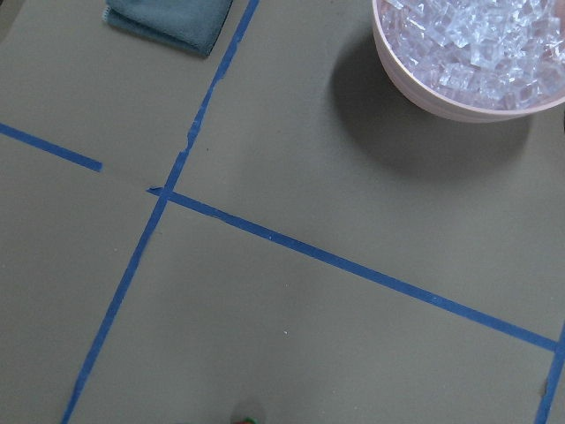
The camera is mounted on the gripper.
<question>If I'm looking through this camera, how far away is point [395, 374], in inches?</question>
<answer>About 14.6 inches.</answer>
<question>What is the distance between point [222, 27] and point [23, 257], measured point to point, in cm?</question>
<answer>About 30.5 centimetres.</answer>
